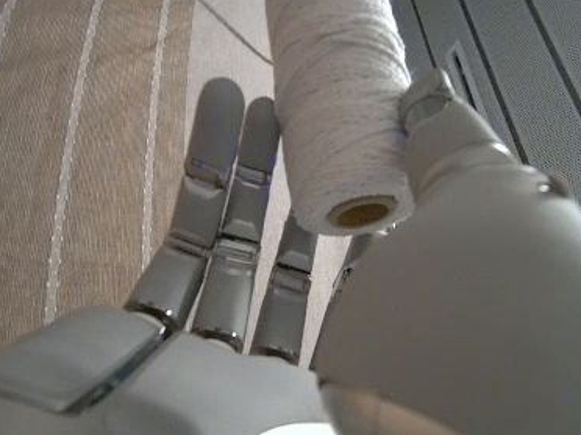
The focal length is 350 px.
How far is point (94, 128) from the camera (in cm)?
52.8
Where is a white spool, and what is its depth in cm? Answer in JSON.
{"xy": [341, 74], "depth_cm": 11.5}
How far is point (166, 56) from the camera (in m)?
0.646
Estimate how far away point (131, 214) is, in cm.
50.9
